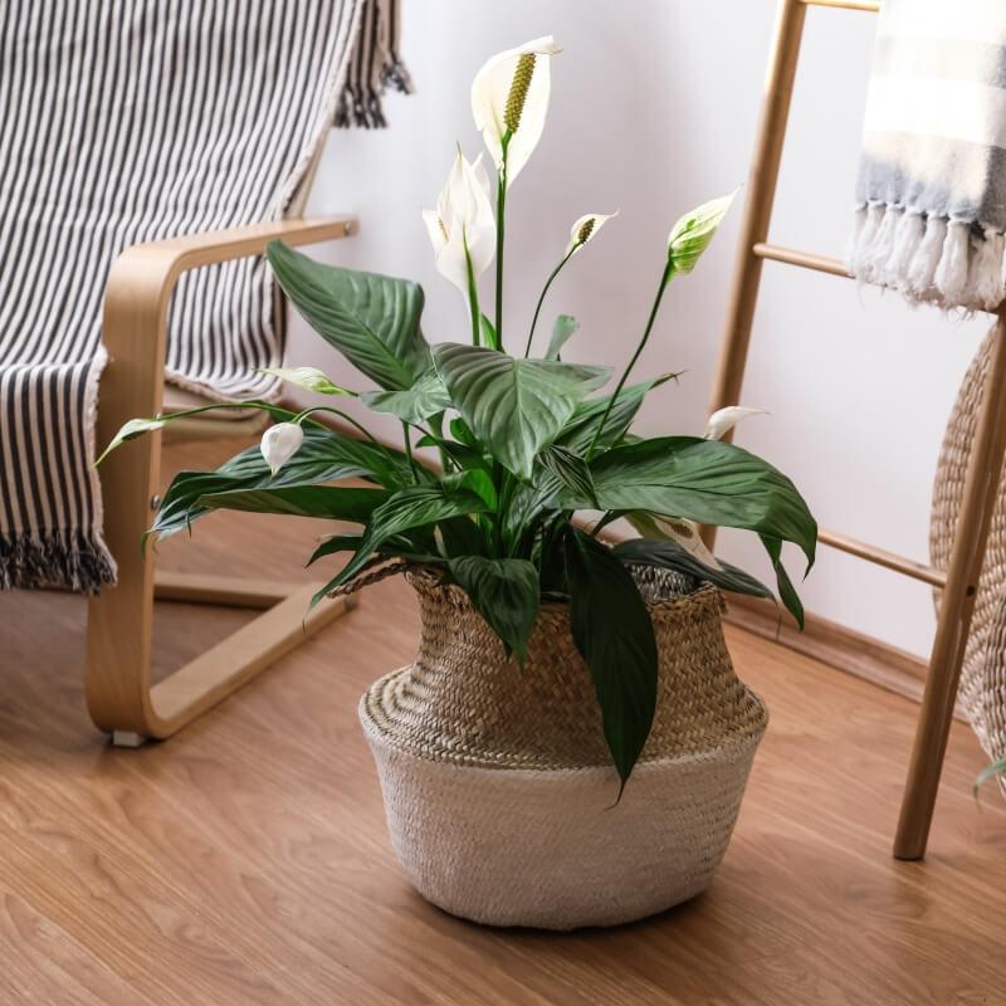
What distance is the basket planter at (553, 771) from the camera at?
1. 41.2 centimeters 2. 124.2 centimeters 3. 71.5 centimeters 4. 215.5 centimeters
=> 4
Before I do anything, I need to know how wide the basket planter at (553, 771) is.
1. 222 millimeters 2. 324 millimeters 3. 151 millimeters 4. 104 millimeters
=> 2
